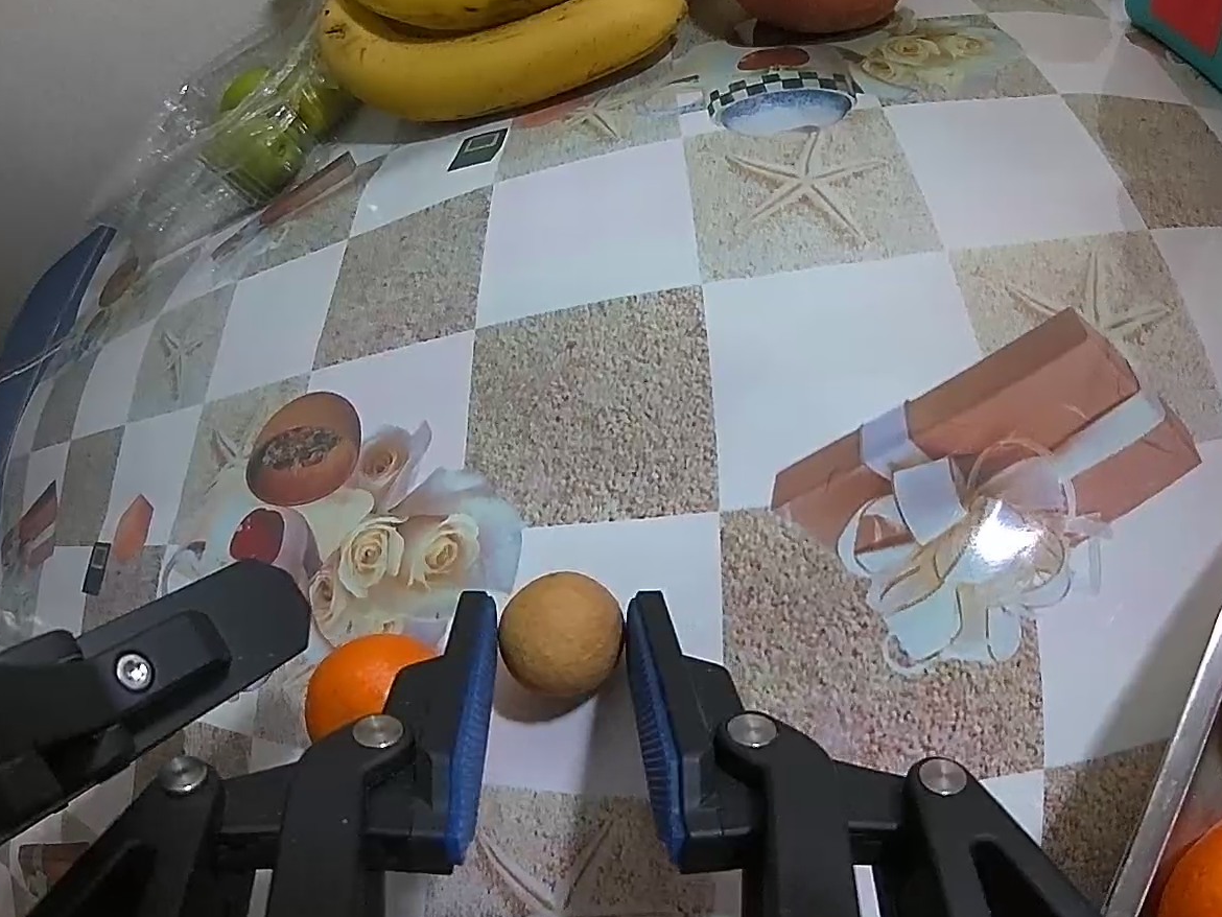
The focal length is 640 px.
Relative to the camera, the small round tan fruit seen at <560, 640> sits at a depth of 12 centimetres.
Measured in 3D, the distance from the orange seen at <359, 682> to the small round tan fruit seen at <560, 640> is 4 centimetres.
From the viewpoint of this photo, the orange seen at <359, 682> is 12 centimetres away.
